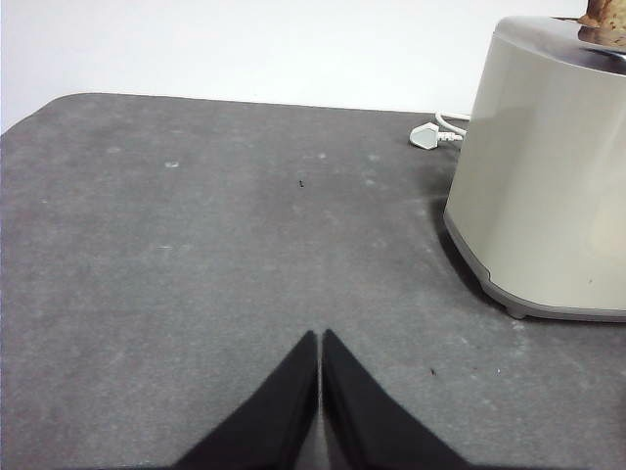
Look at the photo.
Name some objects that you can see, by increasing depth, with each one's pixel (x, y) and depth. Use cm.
- cream toaster: [536, 207], 27.6 cm
- white power plug: [426, 136], 59.3 cm

